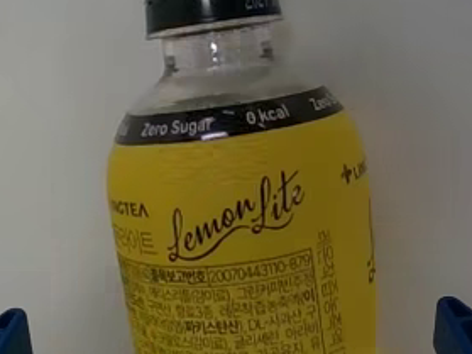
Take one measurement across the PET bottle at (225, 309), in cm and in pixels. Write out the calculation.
Physical size ≈ 5.7 cm
Endpoints: (129, 320), (374, 292)
Size in the image = √((374 - 129)² + (320 - 292)²) = 247 px
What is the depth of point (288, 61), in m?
0.186
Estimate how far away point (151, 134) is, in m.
0.142
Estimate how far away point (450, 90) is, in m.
0.170
